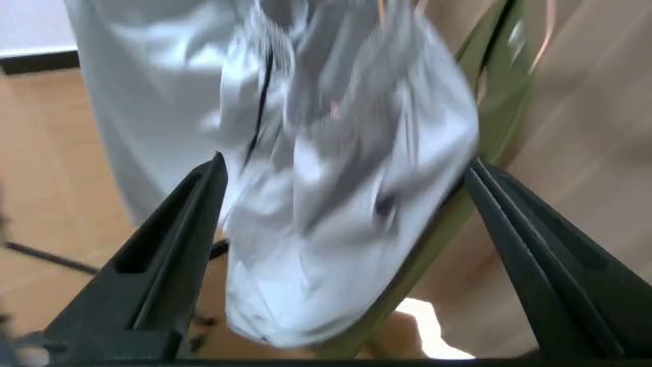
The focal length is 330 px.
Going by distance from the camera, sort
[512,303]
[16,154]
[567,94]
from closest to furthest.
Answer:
1. [567,94]
2. [512,303]
3. [16,154]

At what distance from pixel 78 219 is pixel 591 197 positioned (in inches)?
55.91

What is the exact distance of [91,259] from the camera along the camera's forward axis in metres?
1.024

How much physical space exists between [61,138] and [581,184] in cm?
167.7

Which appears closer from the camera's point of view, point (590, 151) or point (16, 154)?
point (590, 151)

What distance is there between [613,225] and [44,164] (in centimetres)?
169.2

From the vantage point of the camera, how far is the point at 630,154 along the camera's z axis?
0.562 meters

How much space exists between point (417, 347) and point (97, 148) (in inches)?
54.17

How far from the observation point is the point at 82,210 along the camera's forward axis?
1.119 m

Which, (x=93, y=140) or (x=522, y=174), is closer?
(x=522, y=174)

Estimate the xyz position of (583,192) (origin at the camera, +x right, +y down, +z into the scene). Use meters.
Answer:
(0.509, 0.015, 0.637)

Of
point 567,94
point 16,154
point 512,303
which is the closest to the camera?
point 567,94

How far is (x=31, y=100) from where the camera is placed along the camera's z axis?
137.5 cm

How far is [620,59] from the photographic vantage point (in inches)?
20.44

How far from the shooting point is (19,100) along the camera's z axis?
1.365m

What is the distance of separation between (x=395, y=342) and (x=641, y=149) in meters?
0.783

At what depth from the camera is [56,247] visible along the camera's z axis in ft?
3.365

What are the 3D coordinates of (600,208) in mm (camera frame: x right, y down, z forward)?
(536, 47, 628)

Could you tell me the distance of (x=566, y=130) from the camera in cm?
61.2

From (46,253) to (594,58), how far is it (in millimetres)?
1449

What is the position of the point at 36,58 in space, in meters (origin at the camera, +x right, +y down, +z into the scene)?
(-1.303, -0.571, 1.483)

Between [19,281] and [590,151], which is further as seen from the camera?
[19,281]

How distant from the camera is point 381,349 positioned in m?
1.003
